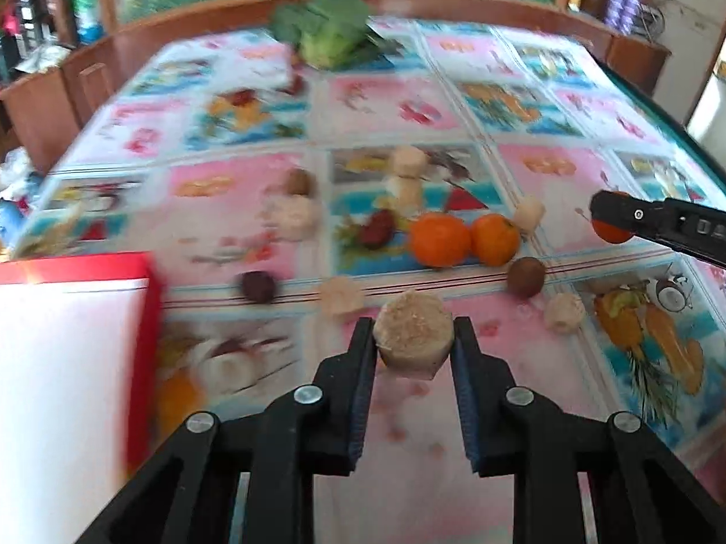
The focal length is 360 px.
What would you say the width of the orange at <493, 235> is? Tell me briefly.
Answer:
The orange at <493, 235> has a width of 3.1 cm.
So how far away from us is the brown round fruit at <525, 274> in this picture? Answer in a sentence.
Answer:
The picture puts the brown round fruit at <525, 274> at a depth of 19.1 cm.
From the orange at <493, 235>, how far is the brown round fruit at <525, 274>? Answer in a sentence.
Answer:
Measured point to point, the orange at <493, 235> and the brown round fruit at <525, 274> are 2.9 cm apart.
